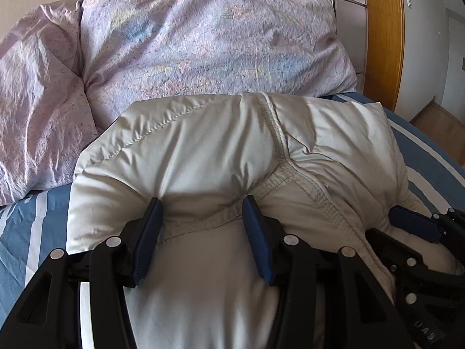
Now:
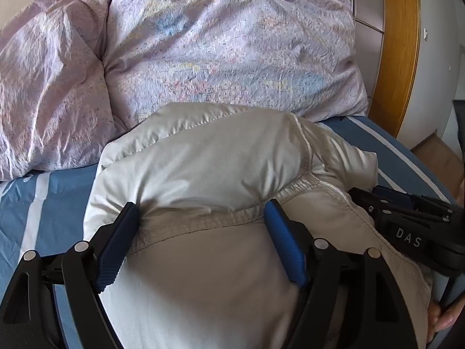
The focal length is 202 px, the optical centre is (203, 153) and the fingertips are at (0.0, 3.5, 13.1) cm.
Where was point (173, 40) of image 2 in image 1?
[143, 46]
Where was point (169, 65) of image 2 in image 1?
[142, 71]
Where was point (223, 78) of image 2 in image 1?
[196, 75]
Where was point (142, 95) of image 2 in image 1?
[121, 105]
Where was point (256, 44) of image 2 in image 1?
[225, 35]
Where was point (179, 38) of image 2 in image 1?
[150, 43]
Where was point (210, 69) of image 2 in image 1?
[182, 68]
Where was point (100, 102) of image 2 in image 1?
[83, 118]
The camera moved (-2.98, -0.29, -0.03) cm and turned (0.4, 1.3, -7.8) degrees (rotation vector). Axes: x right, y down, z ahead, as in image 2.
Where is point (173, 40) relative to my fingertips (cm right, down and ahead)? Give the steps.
In image 1: (143, 46)
Lens distortion: too large to triangulate
Estimated depth ~ 28.5 cm
Right of the camera ~ -4.8 cm
Down from the camera ~ -18.1 cm
Offset = (right, down, depth) - fingertips = (-4.8, -18.1, 28.5) - (0.0, 3.5, 13.1) = (-4.8, -21.6, 15.4) cm
Is that point where the fingertips would close? no
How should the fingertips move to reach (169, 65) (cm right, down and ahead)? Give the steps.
In image 1: (142, 71)
Lens distortion: too large to triangulate
Estimated depth ~ 27.9 cm
Right of the camera ~ -5.1 cm
Down from the camera ~ -13.1 cm
Offset = (right, down, depth) - fingertips = (-5.1, -13.1, 27.9) - (0.0, 3.5, 13.1) = (-5.1, -16.6, 14.8) cm
Is that point where the fingertips would close? no
